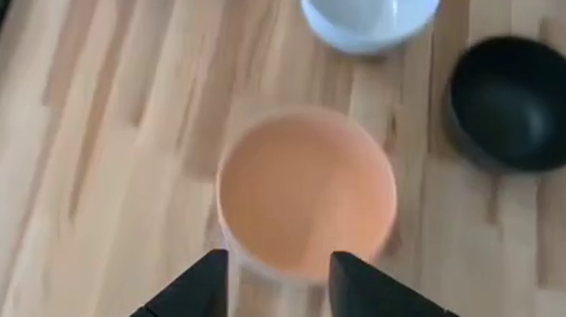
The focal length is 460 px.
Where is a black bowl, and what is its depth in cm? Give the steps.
Pixel: (519, 106)
Endpoints: (512, 171), (531, 41)
Apparent span = sqrt((531 - 512)^2 + (171 - 41)^2) = 131 px
Real span ≈ 13.8 cm
Depth = focal length * real span / apparent span = 460 * 13.8 / 131 = 48.5 cm
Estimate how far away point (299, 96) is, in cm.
53.3
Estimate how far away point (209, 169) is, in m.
0.503
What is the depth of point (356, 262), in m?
0.097
